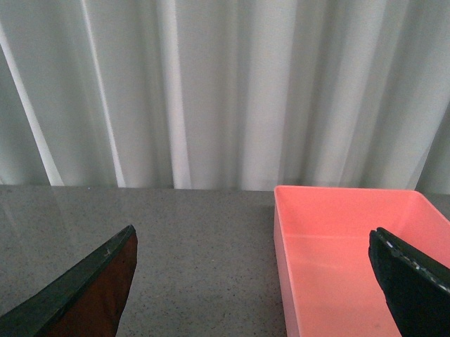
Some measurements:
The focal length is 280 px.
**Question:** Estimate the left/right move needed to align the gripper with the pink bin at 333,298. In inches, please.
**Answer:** right 6.0

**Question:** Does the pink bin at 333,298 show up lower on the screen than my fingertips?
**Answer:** yes

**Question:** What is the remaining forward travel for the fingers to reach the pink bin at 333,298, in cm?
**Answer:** 18.7

